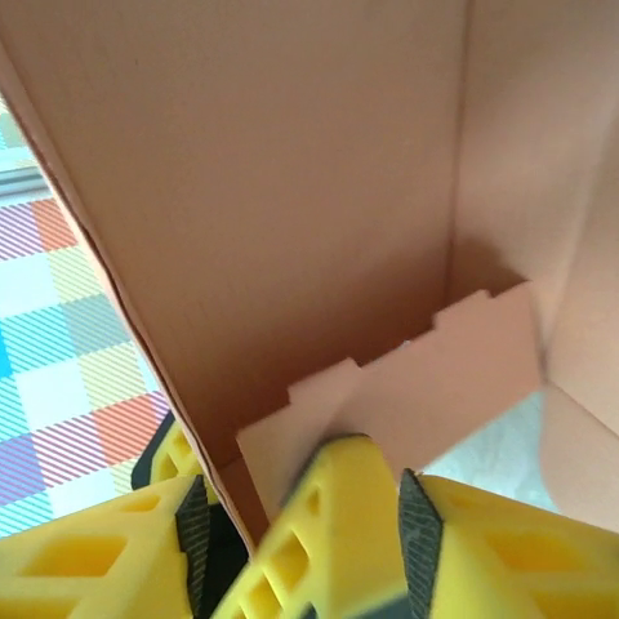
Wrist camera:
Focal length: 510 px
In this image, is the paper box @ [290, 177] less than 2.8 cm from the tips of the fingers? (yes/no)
No
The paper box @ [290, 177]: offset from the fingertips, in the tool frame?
Left: 0.3 cm, up: 4.9 cm, forward: 4.7 cm
